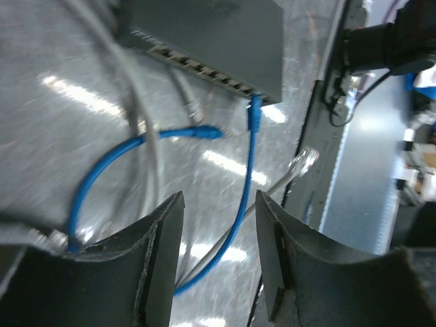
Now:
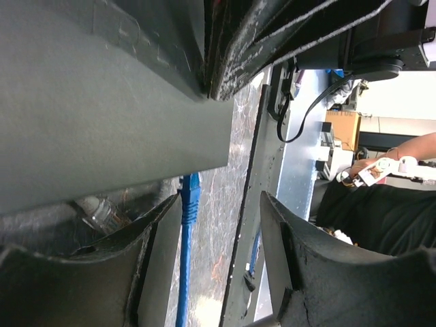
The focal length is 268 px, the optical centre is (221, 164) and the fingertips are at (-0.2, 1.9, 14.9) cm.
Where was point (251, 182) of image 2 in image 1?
[302, 150]
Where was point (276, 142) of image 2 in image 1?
[330, 129]
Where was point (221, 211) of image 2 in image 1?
[272, 158]
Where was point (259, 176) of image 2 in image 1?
[311, 150]
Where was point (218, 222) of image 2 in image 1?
[268, 165]
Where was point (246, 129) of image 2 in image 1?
[298, 107]
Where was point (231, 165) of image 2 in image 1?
[282, 127]
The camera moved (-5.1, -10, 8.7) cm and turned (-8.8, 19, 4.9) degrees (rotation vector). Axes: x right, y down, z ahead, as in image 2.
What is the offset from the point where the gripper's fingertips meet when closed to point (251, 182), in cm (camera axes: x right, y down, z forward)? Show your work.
Same point in image 1: (302, 150)
Lens distortion: small
Corrected for the turn = (302, 150) rotated by (8.8, -19, -4.9) degrees = (208, 106)
Parallax in y = 106 - 182 = -76 px
Pixels from centre = 106 - 164 = -58 px
Depth = (focal length · move down - pixels from centre · move ahead) / parallax = (268 · (-10) - (-58) · 8.7) / (-76) = (-2680 - (-504.6)) / (-76) = -2175.4 / (-76) = 28.6 cm
Right of the camera = (x - centre x) · depth / focal length = (251 - 221) · 28.6 / 268 = 3.2 cm
Down from the camera = (y - centre y) · depth / focal length = (182 - 164) · 28.6 / 268 = 1.9 cm
Offset = (right, down, depth) - fingertips = (3.2, 1.9, 28.6) - (-0.2, 1.9, 14.9) = (3.4, 0.0, 13.7) cm
Between the fingers? no
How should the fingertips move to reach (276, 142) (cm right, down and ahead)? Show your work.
Same point in image 1: (330, 129)
Lens distortion: small
Corrected for the turn = (330, 129) rotated by (8.8, -19, -4.9) degrees = (233, 85)
Parallax in y = 85 - 142 = -57 px
Pixels from centre = 85 - 164 = -79 px
Depth = (focal length · move down - pixels from centre · move ahead) / parallax = (268 · (-10) - (-79) · 8.7) / (-57) = (-2680 - (-687.3)) / (-57) = -1992.7 / (-57) = 35.0 cm
Right of the camera = (x - centre x) · depth / focal length = (276 - 221) · 35.0 / 268 = 7.2 cm
Down from the camera = (y - centre y) · depth / focal length = (142 - 164) · 35.0 / 268 = -2.9 cm
Offset = (right, down, depth) - fingertips = (7.2, -2.9, 35.0) - (-0.2, 1.9, 14.9) = (7.4, -4.8, 20.1) cm
Between the fingers? no
